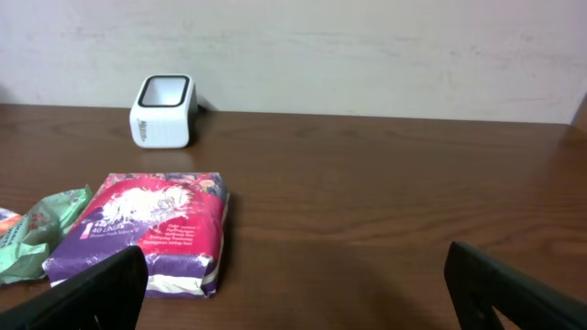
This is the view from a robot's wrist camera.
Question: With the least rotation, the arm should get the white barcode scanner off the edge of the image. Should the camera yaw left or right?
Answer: right

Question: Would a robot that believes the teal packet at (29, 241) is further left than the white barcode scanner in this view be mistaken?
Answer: no

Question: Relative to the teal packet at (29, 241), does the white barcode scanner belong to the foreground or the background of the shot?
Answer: the background

